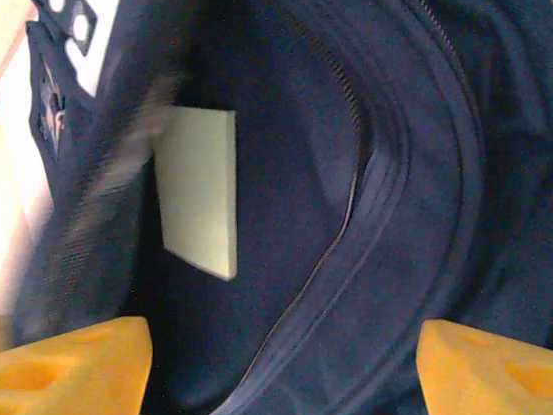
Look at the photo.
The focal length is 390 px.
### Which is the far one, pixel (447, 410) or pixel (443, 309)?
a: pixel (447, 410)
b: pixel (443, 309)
b

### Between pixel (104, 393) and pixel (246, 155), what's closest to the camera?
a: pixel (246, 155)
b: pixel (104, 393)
b

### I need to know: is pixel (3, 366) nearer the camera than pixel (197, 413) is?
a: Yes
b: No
a

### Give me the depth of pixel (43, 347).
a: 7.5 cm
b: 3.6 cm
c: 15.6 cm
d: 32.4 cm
a

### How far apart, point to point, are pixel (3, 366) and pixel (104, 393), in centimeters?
1.8 cm

